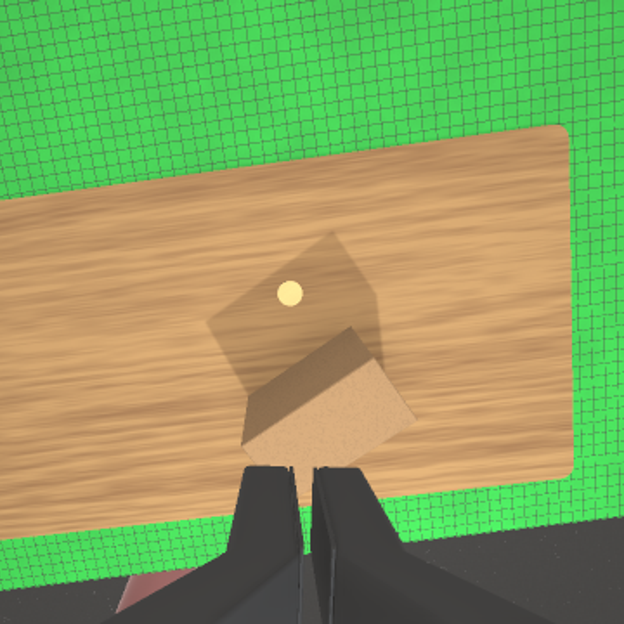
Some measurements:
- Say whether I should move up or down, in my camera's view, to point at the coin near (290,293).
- up
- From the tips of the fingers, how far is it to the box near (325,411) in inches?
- about 8.3 inches
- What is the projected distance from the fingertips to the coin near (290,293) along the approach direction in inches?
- about 11.6 inches
